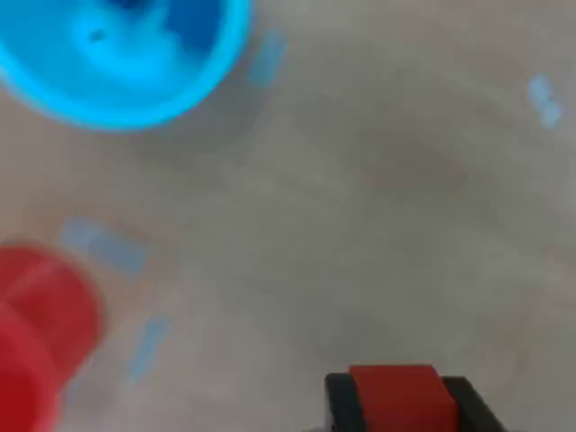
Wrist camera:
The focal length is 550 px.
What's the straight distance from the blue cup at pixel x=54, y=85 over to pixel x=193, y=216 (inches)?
3.9
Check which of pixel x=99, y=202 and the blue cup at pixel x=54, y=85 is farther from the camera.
pixel x=99, y=202
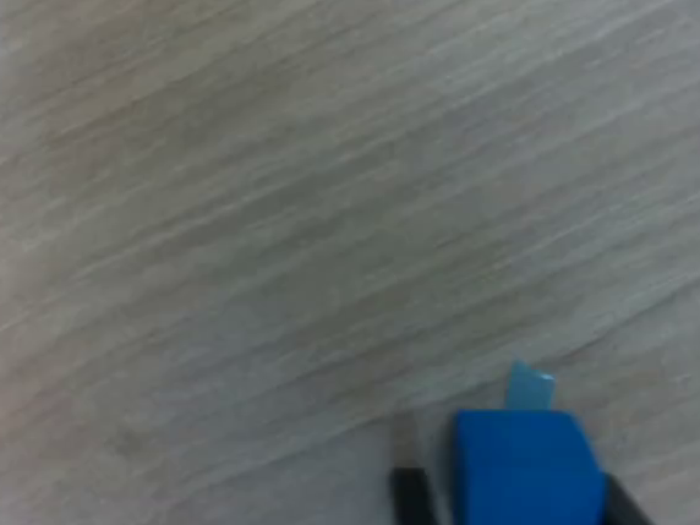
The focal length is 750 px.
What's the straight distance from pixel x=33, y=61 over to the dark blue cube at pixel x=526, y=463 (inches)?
4.8
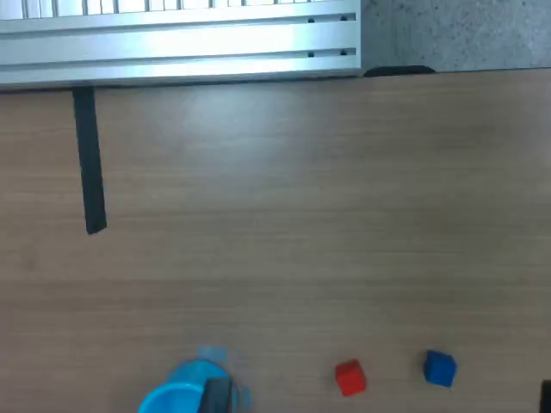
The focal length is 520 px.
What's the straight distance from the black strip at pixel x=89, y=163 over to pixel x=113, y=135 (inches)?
1.7
